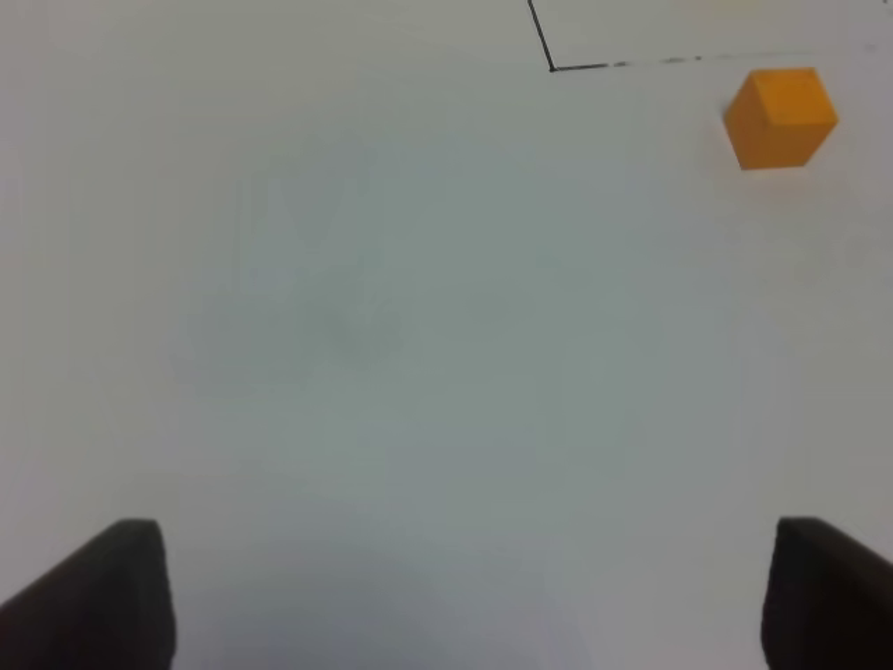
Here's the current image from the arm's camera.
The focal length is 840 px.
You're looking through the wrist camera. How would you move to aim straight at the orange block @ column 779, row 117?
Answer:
right by 17.0 cm, then up by 0.7 cm
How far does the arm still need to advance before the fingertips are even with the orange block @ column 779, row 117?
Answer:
35.7 cm
